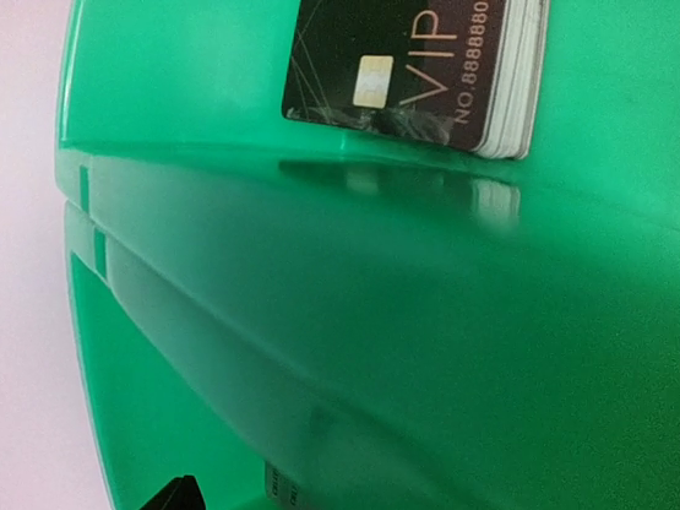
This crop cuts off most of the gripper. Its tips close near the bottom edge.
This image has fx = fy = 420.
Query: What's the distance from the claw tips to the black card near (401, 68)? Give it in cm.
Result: 9.7 centimetres
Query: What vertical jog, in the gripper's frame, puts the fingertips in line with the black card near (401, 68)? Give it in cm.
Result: up 9.4 centimetres
